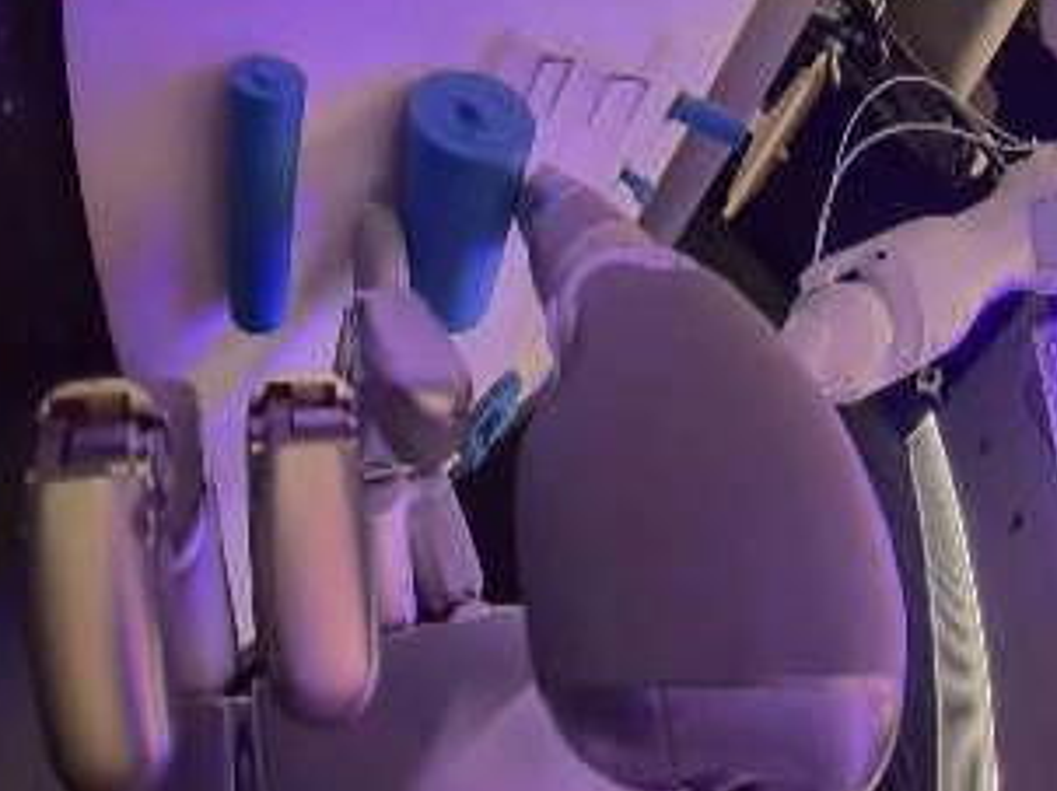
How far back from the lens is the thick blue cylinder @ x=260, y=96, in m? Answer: Its depth is about 0.070 m.
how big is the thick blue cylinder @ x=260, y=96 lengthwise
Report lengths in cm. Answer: Best guess, 4.9 cm.
